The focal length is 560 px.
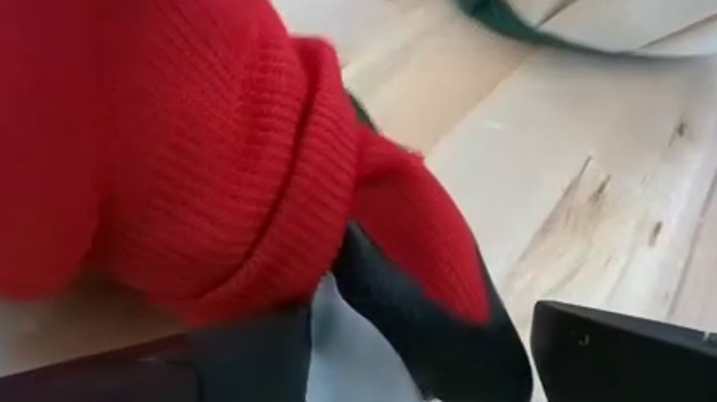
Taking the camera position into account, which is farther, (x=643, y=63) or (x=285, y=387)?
(x=643, y=63)

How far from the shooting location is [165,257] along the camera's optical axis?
0.294ft

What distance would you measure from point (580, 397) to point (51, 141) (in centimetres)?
8.5

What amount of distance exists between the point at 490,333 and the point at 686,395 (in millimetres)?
41

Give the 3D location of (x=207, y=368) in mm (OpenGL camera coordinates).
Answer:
(-17, -18, -61)

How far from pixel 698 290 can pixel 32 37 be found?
21.5 cm

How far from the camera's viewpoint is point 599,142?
0.22m

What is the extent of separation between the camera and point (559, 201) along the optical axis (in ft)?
0.64

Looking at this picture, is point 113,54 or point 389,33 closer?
point 113,54

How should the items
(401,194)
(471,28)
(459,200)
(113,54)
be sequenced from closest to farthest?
1. (113,54)
2. (401,194)
3. (459,200)
4. (471,28)

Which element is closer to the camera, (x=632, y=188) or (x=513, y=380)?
(x=513, y=380)

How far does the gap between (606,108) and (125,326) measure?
20.7 centimetres

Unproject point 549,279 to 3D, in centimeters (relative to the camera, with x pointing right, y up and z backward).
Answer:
(5.9, -2.5, -17.2)

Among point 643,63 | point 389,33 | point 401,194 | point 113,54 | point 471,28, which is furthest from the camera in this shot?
point 643,63

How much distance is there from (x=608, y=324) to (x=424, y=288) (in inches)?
1.26

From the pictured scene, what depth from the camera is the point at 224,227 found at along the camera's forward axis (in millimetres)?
88

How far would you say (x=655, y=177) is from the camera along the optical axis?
0.23 m

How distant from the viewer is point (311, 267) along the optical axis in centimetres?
9.5

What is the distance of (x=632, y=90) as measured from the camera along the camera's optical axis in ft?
0.84

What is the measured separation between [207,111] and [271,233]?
0.02 metres

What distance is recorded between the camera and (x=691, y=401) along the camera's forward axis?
0.203 feet

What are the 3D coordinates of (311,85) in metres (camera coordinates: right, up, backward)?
(-0.008, 0.019, -0.096)

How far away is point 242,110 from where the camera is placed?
0.09 metres
